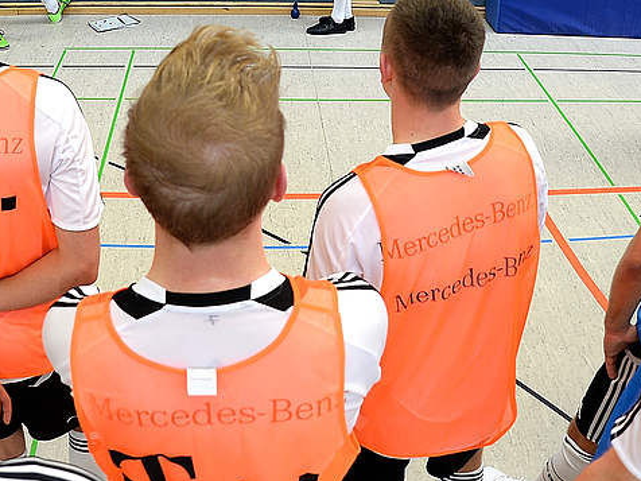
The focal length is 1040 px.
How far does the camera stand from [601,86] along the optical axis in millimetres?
7274

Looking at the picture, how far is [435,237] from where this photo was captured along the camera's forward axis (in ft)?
7.49

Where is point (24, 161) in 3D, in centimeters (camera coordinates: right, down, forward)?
(-70, -19, 244)

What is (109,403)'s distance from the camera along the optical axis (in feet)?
5.68

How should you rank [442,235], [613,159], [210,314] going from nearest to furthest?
1. [210,314]
2. [442,235]
3. [613,159]

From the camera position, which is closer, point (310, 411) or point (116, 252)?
point (310, 411)

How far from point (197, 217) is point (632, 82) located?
20.9ft

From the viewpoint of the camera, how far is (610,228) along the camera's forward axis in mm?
5340

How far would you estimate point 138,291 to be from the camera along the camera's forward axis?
5.66 feet

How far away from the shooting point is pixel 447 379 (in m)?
2.49

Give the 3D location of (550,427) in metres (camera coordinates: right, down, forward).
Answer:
(0.85, 0.69, 3.89)

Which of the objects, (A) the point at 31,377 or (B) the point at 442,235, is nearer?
(B) the point at 442,235

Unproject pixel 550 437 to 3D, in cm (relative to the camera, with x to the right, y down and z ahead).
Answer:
(84, 72, 385)

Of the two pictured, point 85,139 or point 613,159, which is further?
point 613,159

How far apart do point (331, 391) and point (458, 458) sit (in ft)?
3.80

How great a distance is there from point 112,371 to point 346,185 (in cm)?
78

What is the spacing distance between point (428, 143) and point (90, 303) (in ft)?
3.02

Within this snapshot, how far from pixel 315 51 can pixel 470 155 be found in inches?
212

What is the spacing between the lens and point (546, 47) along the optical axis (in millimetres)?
8064

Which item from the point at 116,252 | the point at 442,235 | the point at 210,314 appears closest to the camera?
the point at 210,314

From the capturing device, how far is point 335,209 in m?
2.27

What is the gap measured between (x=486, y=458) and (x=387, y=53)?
6.16ft

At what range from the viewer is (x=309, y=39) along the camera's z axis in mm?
7819
